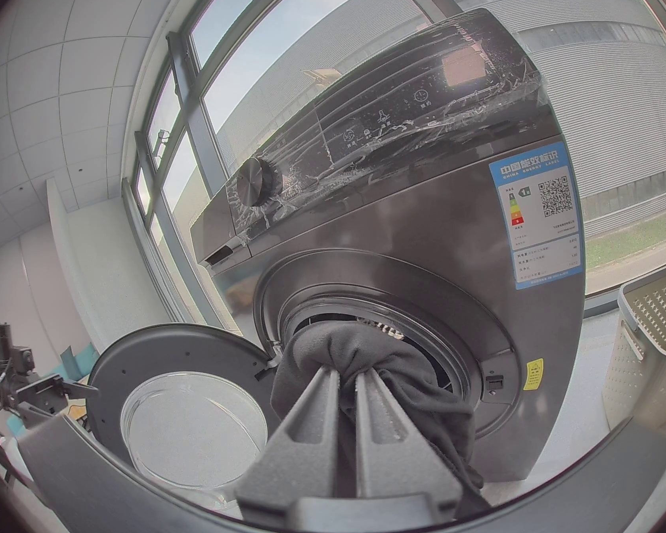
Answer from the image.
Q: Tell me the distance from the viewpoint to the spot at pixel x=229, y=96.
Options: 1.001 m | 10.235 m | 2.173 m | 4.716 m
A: 1.001 m
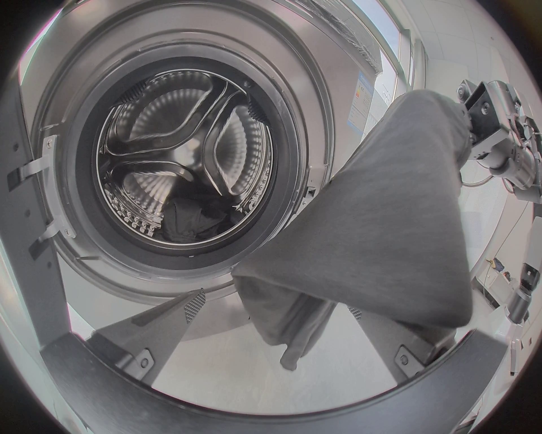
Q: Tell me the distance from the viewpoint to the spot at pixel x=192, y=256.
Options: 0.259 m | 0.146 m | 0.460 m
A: 0.259 m
